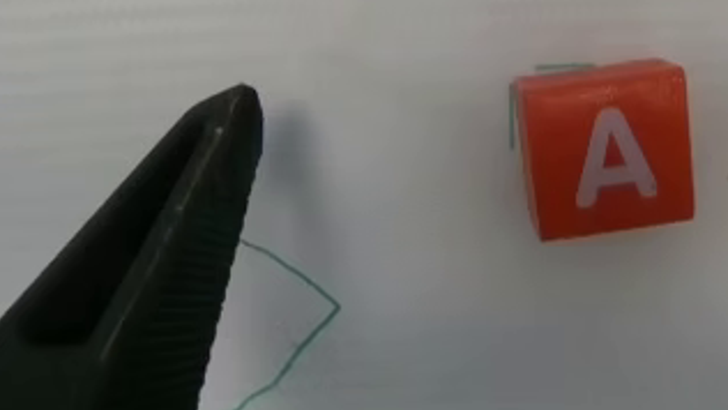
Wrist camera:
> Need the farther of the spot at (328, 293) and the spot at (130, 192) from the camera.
spot at (328, 293)
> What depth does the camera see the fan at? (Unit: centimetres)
not in this picture
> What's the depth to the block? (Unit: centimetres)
12.9
